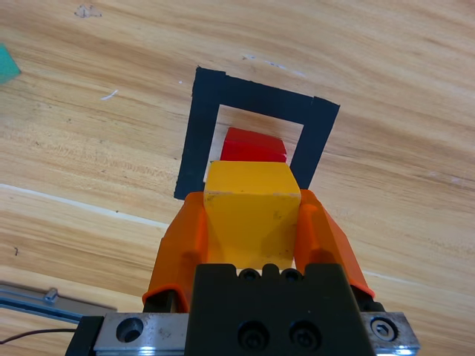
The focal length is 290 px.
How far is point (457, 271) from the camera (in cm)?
25.4
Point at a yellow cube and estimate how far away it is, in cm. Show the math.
Pixel: (251, 196)
Endpoints: (207, 214), (298, 216)
Size in pixels = √((298 - 207)² + (216 - 214)²) = 91 px
Actual size ≈ 4.0 cm
Distance from the camera = focal length · actual size / size in pixels = 290 · 4.0 / 91 = 12.7 cm
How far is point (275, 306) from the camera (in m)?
0.070
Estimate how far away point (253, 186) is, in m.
0.128
